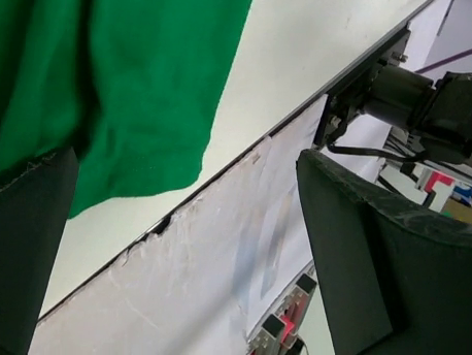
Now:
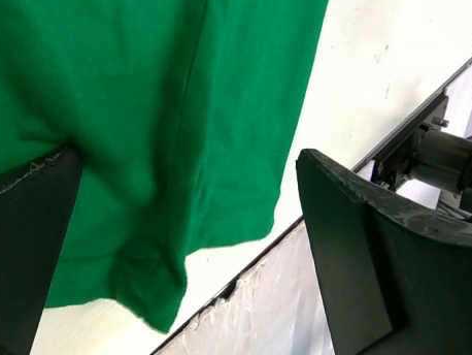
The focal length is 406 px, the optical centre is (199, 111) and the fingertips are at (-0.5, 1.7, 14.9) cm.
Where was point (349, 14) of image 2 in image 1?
out of view
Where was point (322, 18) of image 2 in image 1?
out of view
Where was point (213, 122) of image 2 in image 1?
[122, 55]
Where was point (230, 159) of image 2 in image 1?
[147, 99]
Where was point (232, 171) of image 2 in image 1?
[149, 113]
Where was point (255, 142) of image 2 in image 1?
[180, 82]
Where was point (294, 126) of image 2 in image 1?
[229, 64]
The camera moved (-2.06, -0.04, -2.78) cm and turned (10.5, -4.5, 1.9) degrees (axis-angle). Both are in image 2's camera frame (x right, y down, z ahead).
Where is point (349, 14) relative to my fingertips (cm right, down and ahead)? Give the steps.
In image 1: out of view, so can't triangulate
Depth by eye ≈ 27.5 cm
Right of the camera = (x - centre x) * depth / focal length = (349 - 199) * 27.5 / 406 = 10.2 cm
Down from the camera = (y - centre y) * depth / focal length = (14 - 111) * 27.5 / 406 = -6.6 cm
From the fingertips = (right, down, depth) - fingertips = (10.2, -6.6, 27.5) - (-0.5, 1.7, 14.9) = (10.7, -8.3, 12.6) cm
If I closed now, would that point be between the fingertips? no
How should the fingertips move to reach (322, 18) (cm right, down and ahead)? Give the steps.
In image 1: out of view, so can't triangulate
Depth by eye ≈ 23.0 cm
Right of the camera = (x - centre x) * depth / focal length = (322 - 199) * 23.0 / 406 = 7.0 cm
Down from the camera = (y - centre y) * depth / focal length = (18 - 111) * 23.0 / 406 = -5.3 cm
From the fingertips = (right, down, depth) - fingertips = (7.0, -5.3, 23.0) - (-0.5, 1.7, 14.9) = (7.5, -7.0, 8.1) cm
If I closed now, would that point be between the fingertips? no
